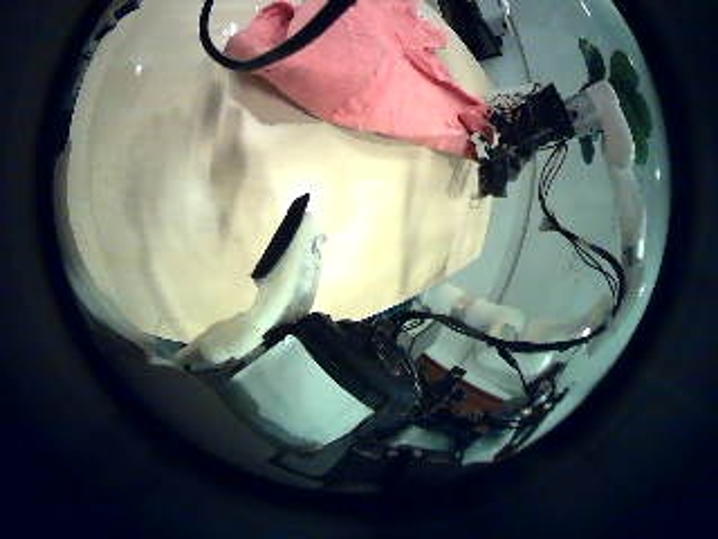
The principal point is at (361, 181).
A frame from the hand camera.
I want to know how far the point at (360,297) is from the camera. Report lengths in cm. 26.3 centimetres
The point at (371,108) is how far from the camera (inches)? 8.3 inches
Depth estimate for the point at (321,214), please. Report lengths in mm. 209 millimetres
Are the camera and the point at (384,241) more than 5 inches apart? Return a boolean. true
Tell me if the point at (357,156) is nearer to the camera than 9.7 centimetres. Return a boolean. false
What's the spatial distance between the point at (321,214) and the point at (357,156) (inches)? 3.6 inches
